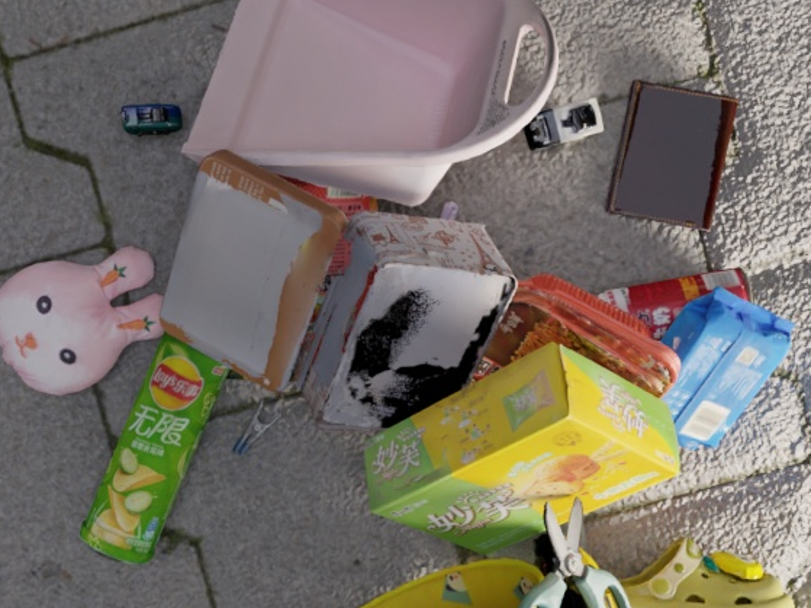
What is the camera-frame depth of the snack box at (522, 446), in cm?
109.0
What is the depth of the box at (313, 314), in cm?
109.1
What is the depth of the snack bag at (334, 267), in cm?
119.1
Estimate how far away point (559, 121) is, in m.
1.155
